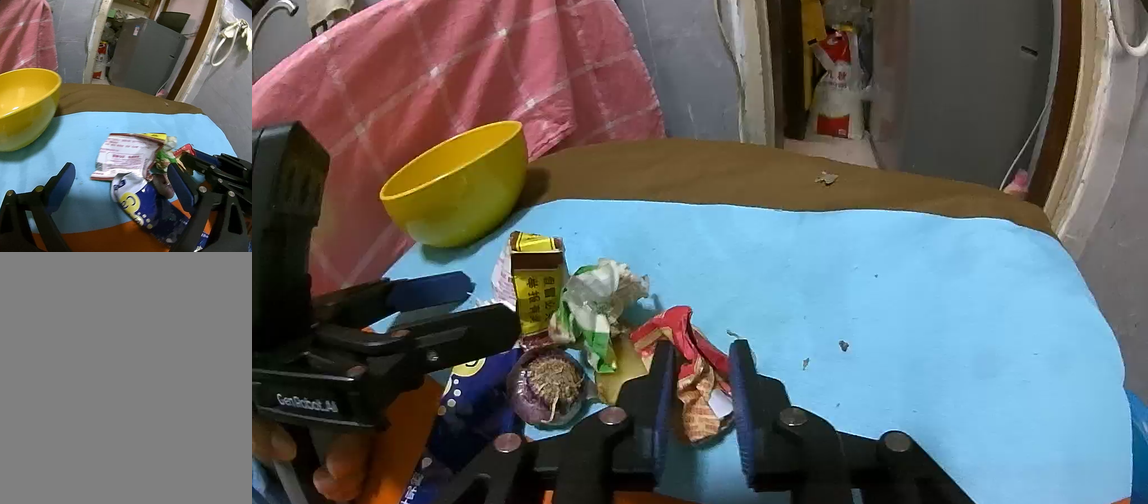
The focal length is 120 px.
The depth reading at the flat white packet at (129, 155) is 111 mm.
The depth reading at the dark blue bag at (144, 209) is 93 mm.
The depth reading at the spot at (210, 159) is 141 mm.
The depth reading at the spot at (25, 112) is 67 mm.
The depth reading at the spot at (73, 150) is 124 mm.
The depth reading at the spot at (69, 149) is 123 mm.
